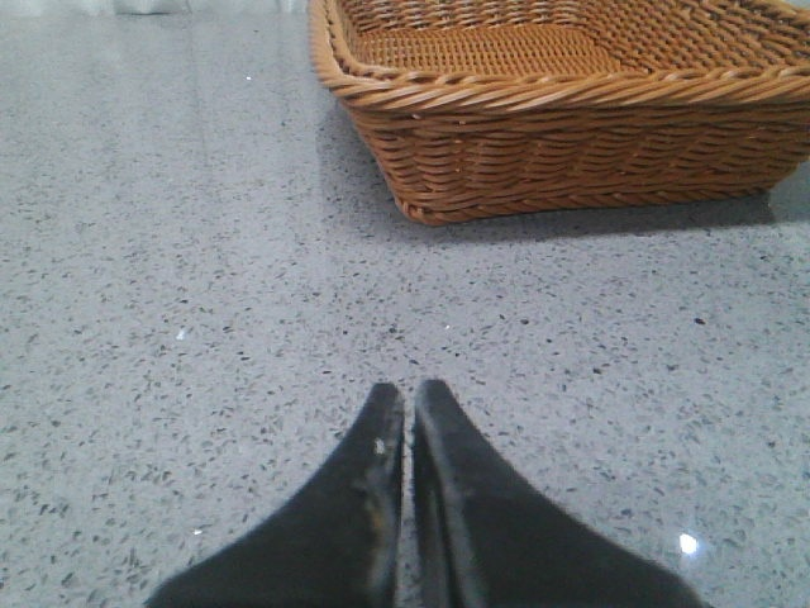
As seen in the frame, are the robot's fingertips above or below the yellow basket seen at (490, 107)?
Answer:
below
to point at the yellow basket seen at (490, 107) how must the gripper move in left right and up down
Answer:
3.0 cm right and 5.3 cm up
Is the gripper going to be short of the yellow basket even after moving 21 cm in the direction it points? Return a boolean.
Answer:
false
